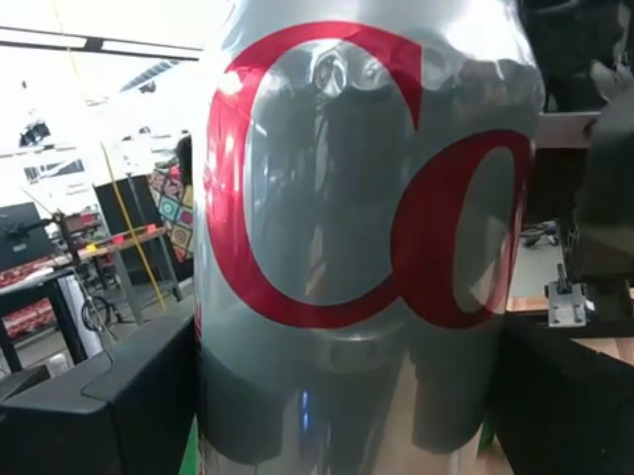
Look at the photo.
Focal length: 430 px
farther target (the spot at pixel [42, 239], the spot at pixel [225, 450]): The spot at pixel [42, 239]
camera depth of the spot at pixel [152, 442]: 70 millimetres
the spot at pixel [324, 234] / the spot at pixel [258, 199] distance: 11 millimetres
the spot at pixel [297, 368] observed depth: 70 millimetres
